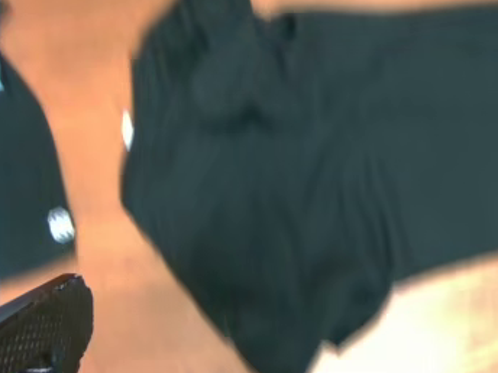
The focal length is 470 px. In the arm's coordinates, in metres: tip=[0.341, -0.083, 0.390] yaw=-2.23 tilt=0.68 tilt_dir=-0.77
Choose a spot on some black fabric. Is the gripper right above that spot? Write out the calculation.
Black fabric: pixel (369, 146)
Spot straight below the gripper: (282, 254)
Error right in the image ≈ 0.091 m
Error up in the image ≈ 0.115 m
Image right, in the arm's axes = (cos(yaw), sin(yaw)) = (cos(-2.23), sin(-2.23)) = (-0.612, -0.790)
Image up, in the arm's axes = (-sin(yaw), cos(yaw)) = (0.790, -0.612)
Move = error right * image right + error up * image up = 0.091 * (-0.612, -0.790) + 0.115 * (0.790, -0.612) = (0.035, -0.142) m
New position = tip + move = (0.341, -0.083) + (0.035, -0.142) = (0.376, -0.225) m
Distance to move = sqrt(0.035^2 + (-0.142)^2) = 0.146 m
Lined up (within 0.02 m)? 0.146 >= 0.02, so no
